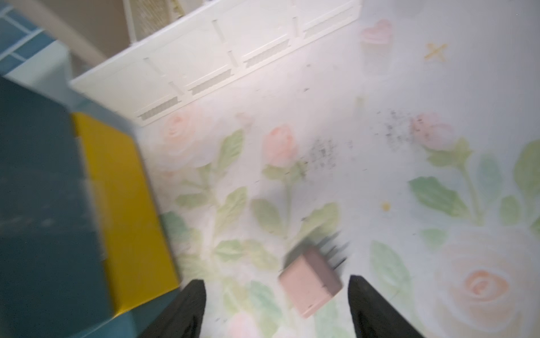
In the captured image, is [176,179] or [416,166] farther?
[176,179]

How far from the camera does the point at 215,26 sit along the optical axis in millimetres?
199

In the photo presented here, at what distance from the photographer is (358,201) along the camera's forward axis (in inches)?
7.80

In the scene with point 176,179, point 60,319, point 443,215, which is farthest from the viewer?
point 176,179

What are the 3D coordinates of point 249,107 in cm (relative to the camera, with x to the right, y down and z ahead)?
(-2.7, -7.4, 25.1)

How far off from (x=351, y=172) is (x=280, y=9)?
17.8 cm

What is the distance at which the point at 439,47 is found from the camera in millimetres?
216

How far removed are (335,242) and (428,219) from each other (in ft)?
0.294

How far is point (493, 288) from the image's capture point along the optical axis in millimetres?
159

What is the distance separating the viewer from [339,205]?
20.1 centimetres

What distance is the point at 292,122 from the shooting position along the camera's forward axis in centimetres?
23.3

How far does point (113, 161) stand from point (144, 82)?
0.298ft

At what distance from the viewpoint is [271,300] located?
0.194m

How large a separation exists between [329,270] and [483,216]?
0.148 meters

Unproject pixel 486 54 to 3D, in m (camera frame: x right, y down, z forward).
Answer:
(0.227, -0.112, 0.204)

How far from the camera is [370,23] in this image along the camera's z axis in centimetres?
24.1

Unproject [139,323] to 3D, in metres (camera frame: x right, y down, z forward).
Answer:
(-0.110, 0.121, 0.159)

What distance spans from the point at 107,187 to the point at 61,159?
0.129 feet

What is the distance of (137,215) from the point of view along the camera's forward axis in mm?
206

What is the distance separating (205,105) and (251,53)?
87mm

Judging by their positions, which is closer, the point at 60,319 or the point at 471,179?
the point at 60,319

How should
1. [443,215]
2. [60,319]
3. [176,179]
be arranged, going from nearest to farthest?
1. [60,319]
2. [443,215]
3. [176,179]

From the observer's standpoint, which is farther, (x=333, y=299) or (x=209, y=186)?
(x=209, y=186)
